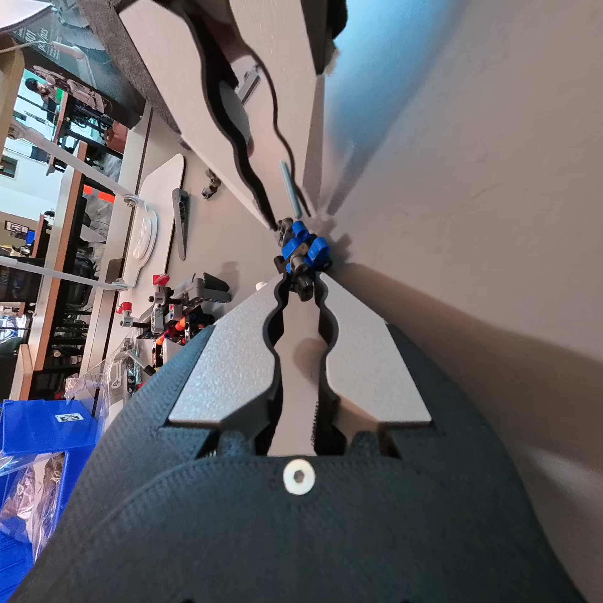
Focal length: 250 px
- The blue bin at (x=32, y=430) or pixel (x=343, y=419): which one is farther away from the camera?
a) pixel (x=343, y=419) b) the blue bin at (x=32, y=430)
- b
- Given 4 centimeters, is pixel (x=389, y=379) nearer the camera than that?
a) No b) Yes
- a
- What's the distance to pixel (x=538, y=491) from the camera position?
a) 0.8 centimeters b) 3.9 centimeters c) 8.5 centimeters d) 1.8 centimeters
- c
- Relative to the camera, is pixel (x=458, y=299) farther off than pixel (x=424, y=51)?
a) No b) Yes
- a
